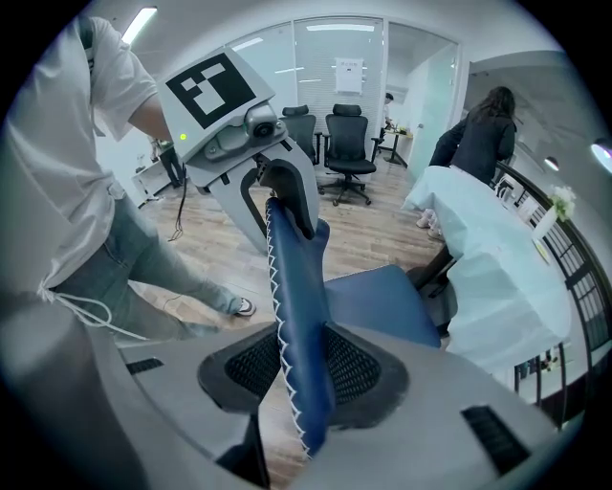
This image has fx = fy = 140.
How far does the camera sit from the point at (423, 163) (m)? 1.81m
Looking at this photo, would you say the point at (205, 196) is nearer to the camera than the point at (431, 258)? no
How far does the camera sit from the point at (389, 134) (m)? 2.95m
How far into the scene is the point at (408, 259), counting from the camera (m)? 1.09m
which one is more distant the point at (355, 230) or the point at (382, 191) the point at (382, 191)
how far away is the point at (355, 230) from the point at (423, 163)
I need it in m. 2.01m
What is the Euclidean distance between the point at (389, 134) and the point at (408, 259) (m)? 3.97m
